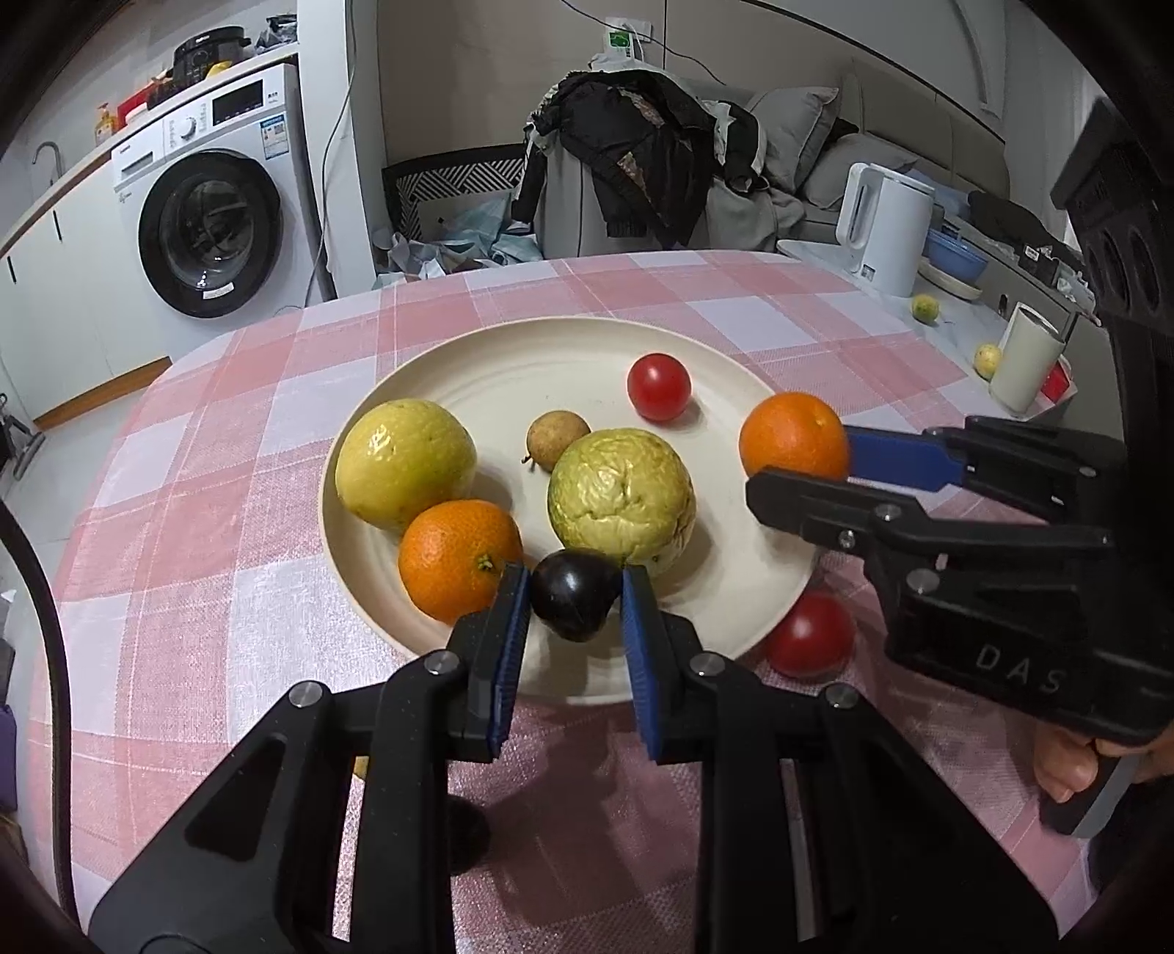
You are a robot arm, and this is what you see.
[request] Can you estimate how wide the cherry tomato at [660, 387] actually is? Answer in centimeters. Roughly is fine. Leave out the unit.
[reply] 4
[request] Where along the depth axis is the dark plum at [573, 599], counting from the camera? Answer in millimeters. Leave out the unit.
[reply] 122
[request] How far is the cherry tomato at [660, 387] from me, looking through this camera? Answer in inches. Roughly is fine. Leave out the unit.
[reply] 9
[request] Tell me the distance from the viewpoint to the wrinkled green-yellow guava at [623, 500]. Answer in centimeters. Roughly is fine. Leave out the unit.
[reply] 15
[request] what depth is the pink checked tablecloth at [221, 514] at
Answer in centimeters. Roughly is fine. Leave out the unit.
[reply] 20
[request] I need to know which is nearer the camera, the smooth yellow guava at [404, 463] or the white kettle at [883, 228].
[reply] smooth yellow guava
